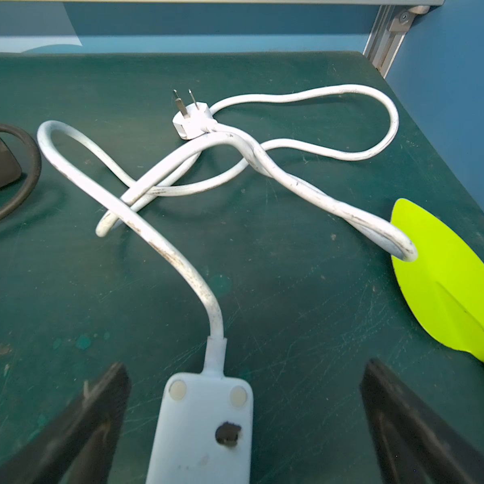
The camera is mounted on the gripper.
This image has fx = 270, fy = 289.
Is the white plug seen at (192, 122) inside 9 cm of the manipulator's finger tips?
=> no
